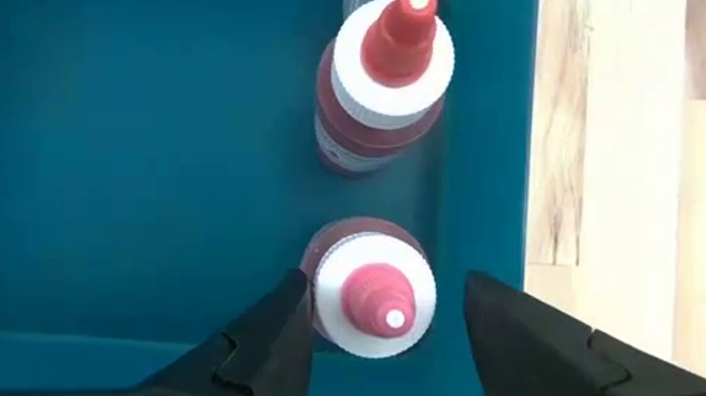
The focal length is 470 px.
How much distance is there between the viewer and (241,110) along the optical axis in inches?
7.89

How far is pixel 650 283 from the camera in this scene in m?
0.208

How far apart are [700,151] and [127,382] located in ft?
0.838

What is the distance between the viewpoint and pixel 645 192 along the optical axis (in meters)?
0.210

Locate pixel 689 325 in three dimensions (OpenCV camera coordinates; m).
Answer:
(0.149, 0.057, 0.208)

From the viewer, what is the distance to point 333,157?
0.169 meters

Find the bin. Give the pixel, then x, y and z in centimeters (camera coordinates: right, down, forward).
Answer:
[96,161], at (-10.8, -1.5, 19.6)

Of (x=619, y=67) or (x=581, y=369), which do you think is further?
(x=619, y=67)

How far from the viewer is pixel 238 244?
0.648ft

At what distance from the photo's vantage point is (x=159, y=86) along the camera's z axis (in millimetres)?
199

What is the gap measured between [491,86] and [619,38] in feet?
0.305

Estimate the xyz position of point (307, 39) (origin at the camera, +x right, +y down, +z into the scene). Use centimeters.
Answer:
(-2.0, -6.8, 20.4)

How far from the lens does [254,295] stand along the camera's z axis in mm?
197

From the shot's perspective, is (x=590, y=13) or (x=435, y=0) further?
(x=590, y=13)

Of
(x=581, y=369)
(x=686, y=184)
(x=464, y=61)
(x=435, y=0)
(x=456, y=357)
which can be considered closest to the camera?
(x=581, y=369)

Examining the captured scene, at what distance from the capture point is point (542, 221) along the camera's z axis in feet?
0.677

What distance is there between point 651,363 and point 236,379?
0.056 m
